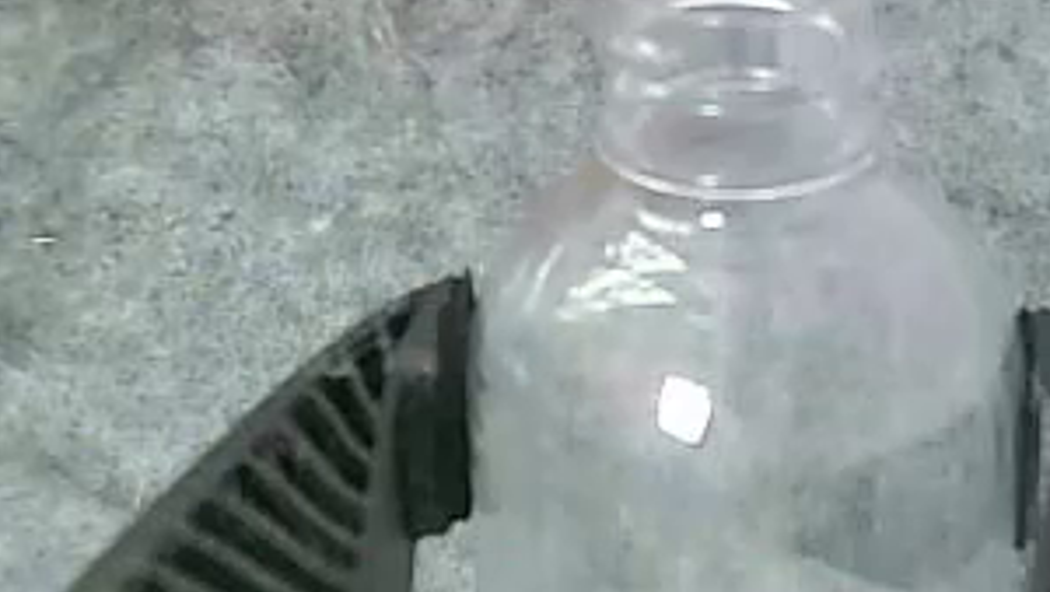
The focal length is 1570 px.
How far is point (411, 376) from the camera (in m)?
0.123
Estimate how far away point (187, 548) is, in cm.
10.0
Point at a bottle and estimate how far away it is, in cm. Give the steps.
Position in the image: (747, 387)
Edge pixels: (477, 434), (1016, 434)
Size in the image = 1016 - 477 = 539 px
Physical size ~ 4.6 cm
Distance = focal length * physical size / size in the image = 1570 * 4.6 / 539 = 13.4 cm
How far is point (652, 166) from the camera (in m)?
0.140
